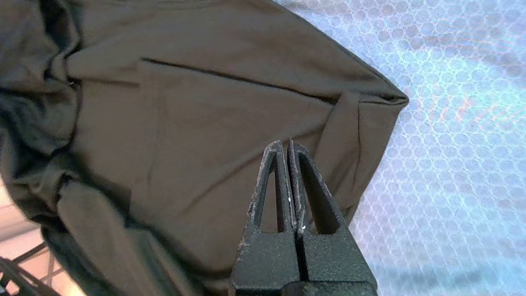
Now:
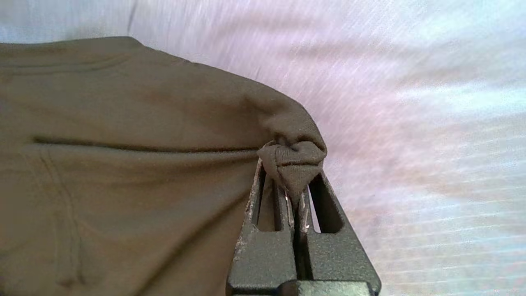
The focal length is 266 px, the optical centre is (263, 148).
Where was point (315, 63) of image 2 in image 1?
out of view
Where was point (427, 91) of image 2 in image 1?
out of view
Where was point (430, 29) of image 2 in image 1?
out of view
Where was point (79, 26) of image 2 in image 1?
out of view
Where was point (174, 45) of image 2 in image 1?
out of view
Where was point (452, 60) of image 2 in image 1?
out of view
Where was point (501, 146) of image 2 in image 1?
out of view
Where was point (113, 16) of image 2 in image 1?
out of view
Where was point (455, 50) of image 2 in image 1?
out of view
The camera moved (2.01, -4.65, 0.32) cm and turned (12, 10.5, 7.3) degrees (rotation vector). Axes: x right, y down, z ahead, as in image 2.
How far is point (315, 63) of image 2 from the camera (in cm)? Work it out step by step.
Same point in image 1: out of view, so can't triangulate
Depth by eye ~ 17.3 cm
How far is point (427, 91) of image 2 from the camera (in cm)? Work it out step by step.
Same point in image 1: out of view, so can't triangulate
Depth by eye ~ 15.7 cm
